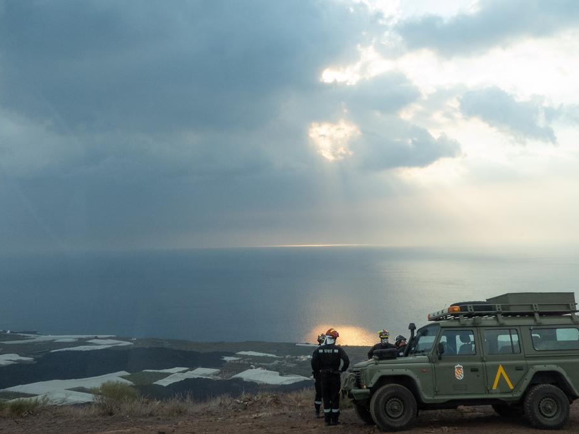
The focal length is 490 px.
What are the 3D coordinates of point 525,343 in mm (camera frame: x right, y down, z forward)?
(4619, 2489, 9522)

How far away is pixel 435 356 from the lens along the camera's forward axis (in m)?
9.20

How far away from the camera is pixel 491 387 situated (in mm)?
9197

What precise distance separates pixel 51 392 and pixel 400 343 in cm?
2372

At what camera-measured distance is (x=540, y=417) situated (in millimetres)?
9129

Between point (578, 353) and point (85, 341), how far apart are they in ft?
199

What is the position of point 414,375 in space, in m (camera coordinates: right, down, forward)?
(2.32, 2.95, 9.03)

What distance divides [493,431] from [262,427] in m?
4.43

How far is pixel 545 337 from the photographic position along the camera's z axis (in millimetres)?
9641

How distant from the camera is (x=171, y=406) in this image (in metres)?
13.4

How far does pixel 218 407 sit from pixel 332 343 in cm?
486

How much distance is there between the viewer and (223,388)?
3072 centimetres

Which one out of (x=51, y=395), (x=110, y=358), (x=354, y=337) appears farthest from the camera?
(x=354, y=337)

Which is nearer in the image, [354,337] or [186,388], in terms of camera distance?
[186,388]

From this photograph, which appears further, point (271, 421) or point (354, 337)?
point (354, 337)

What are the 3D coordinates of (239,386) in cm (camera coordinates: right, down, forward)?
(-317, 1086, 3129)

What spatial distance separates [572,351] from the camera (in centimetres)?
960

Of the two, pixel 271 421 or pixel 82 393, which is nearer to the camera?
pixel 271 421

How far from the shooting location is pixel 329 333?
1074 cm

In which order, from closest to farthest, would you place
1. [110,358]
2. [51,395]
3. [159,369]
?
[51,395] → [159,369] → [110,358]

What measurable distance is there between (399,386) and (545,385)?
112 inches

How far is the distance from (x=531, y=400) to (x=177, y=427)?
7153mm

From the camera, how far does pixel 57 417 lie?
42.8 ft
